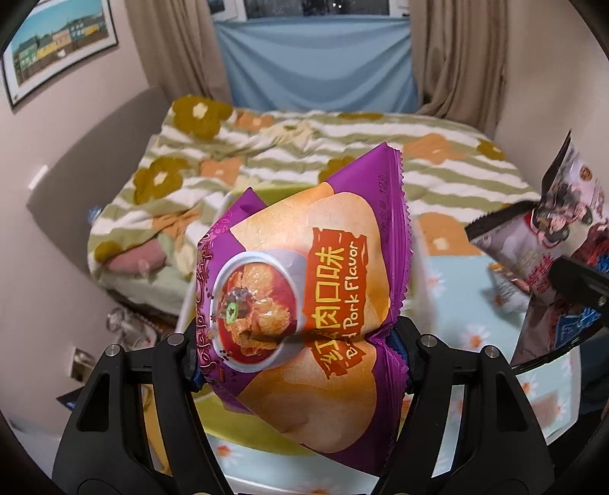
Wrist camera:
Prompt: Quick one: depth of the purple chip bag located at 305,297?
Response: About 6.2 centimetres

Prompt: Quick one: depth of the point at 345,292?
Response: About 6.5 centimetres

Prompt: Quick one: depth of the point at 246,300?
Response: About 6.1 centimetres

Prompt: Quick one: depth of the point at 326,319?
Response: About 6.1 centimetres

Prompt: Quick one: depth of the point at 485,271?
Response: About 32.8 centimetres

